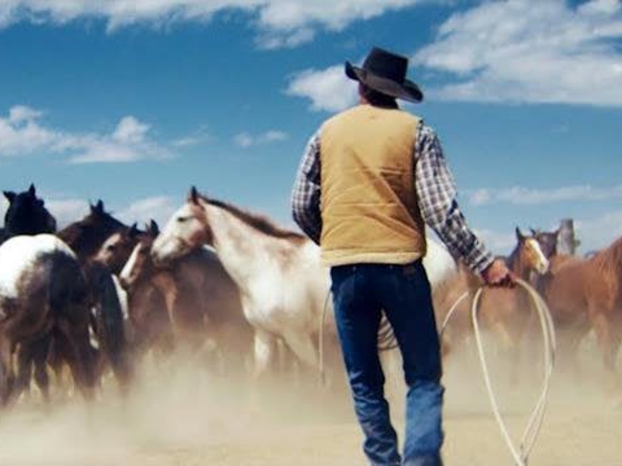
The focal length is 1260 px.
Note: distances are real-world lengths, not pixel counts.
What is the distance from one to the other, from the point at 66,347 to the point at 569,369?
26.3 feet

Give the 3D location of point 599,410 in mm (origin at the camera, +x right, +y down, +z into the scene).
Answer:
(2771, 1713, 12146)

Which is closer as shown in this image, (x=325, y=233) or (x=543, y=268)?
(x=325, y=233)

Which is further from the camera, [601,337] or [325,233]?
[601,337]

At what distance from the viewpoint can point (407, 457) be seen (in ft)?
17.8

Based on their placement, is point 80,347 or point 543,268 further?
point 543,268

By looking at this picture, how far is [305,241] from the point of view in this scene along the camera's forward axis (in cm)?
1285

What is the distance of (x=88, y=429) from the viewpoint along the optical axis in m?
11.2

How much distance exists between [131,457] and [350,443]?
1.70m

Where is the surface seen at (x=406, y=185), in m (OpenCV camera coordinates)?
(0.42, -0.21, 5.51)

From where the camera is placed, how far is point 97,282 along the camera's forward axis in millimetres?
12742

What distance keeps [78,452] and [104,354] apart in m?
3.88

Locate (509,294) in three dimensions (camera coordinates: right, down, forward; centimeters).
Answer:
(272, 84, 1728)

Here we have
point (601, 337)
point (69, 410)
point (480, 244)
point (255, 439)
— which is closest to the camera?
point (480, 244)

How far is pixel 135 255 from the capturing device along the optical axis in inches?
560

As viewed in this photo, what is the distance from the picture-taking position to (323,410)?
44.4 feet

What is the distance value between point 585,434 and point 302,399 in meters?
4.72

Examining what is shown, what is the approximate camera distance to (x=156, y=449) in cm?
972

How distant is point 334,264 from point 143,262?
890cm

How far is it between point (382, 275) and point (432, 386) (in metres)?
0.53

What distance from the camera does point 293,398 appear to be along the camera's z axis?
13569 mm

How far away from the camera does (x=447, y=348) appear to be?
13.7 m

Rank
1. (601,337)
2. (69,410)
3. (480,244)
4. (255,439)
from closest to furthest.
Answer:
(480,244) < (255,439) < (69,410) < (601,337)
